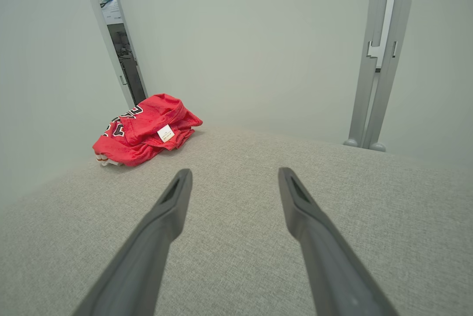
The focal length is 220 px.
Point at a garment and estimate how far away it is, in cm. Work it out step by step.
Location: (144, 129)
Edges: (100, 162), (186, 108)
Size in the image = sqrt((186 - 100)^2 + (162 - 108)^2) = 102 px
Actual size: about 19.4 cm
Distance from the camera = focal length * actual size / size in the image = 220 * 19.4 / 102 = 41.8 cm
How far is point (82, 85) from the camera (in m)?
0.751
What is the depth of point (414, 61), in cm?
47.3
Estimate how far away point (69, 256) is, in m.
0.248
